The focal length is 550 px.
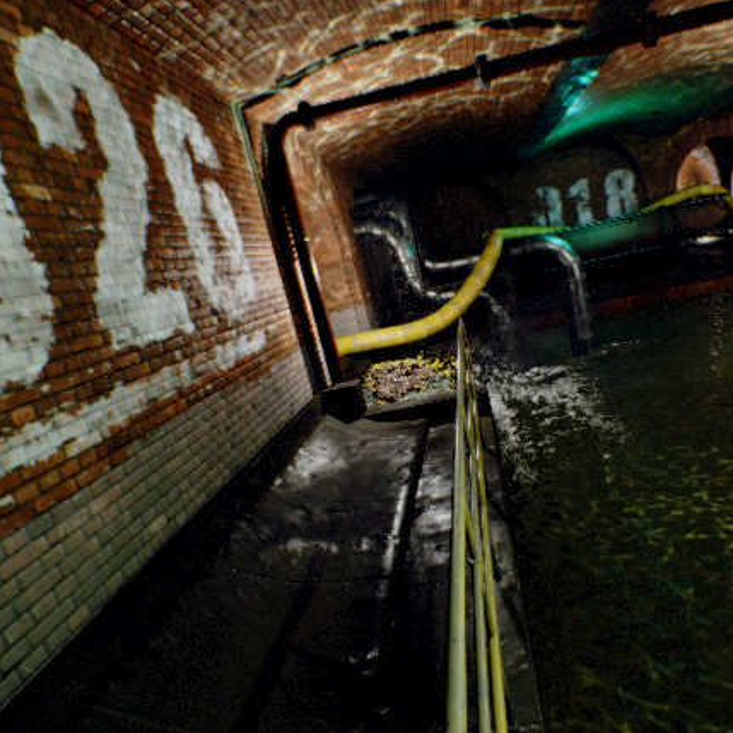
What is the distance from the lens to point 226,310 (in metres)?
5.61

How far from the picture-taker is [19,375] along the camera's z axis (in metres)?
3.11

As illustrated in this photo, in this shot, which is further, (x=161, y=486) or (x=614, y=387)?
(x=614, y=387)

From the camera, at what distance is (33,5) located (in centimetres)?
387

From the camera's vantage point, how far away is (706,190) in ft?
57.7

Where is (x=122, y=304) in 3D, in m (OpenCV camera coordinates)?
(-1.66, -0.42, 4.06)

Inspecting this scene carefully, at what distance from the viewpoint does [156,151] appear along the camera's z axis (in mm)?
4972

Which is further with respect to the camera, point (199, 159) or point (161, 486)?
point (199, 159)

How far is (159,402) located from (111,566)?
1218 mm

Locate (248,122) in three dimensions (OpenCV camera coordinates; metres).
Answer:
(-1.47, -3.15, 7.41)

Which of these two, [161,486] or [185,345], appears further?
[185,345]

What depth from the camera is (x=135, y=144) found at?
15.4 ft

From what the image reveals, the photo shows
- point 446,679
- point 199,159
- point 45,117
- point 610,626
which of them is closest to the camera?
point 446,679

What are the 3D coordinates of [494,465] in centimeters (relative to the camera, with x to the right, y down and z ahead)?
(133, 102, 546)

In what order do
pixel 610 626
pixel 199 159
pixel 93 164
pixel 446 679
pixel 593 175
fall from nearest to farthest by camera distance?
pixel 446 679 → pixel 93 164 → pixel 199 159 → pixel 610 626 → pixel 593 175

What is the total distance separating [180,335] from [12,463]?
1906 millimetres

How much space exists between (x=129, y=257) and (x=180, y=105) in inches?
85.9

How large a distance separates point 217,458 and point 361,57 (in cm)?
532

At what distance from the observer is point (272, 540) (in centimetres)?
444

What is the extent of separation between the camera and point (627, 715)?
24.4 feet

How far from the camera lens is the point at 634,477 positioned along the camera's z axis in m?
15.1

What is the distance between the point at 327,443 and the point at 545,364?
14440mm

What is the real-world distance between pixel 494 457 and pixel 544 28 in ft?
17.2
